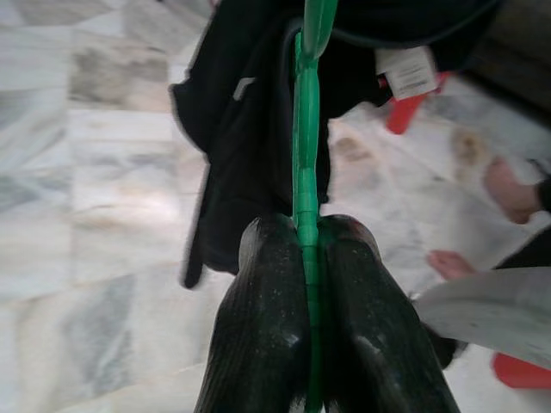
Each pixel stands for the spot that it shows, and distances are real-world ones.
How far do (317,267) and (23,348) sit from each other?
3.142 feet

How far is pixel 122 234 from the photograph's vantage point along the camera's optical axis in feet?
2.980

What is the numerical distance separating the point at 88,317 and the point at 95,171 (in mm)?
406

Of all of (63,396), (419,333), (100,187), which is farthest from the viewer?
(100,187)

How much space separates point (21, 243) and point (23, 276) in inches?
3.40

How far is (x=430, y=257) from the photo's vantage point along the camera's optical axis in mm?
1001

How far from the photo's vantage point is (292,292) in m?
0.061

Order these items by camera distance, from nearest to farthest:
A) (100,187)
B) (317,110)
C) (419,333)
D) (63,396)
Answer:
(419,333), (317,110), (63,396), (100,187)

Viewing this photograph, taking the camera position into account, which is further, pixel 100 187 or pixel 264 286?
pixel 100 187

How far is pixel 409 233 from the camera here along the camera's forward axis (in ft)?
3.386

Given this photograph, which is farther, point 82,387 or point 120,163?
point 120,163

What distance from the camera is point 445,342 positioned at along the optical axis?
45.7 centimetres

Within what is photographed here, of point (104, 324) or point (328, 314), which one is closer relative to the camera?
point (328, 314)

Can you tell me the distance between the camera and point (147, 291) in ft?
2.802

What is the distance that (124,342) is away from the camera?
79.8 cm

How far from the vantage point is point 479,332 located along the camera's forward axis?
38.8 centimetres

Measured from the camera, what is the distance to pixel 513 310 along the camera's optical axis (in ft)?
1.115

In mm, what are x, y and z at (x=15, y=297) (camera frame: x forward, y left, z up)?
(817, 629, -218)

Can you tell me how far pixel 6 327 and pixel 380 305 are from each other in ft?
3.302

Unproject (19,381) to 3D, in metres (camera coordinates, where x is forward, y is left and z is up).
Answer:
(0.742, 0.561, -0.379)

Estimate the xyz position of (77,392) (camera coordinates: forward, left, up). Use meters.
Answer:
(0.743, 0.437, -0.405)

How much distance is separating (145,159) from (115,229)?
0.751 ft
